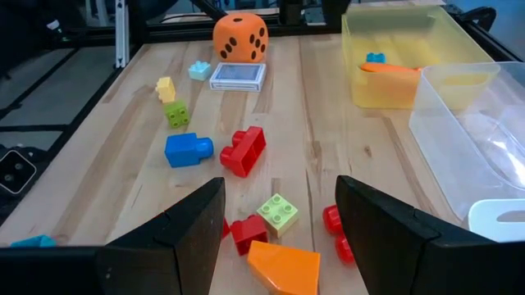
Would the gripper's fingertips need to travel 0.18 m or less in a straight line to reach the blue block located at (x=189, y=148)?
No
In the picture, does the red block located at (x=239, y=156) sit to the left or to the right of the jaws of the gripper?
Left
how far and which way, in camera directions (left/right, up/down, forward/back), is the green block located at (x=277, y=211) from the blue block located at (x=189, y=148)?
0.109 m right, 0.066 m down and 0.060 m back
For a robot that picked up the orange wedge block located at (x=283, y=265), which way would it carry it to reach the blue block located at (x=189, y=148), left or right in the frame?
Left
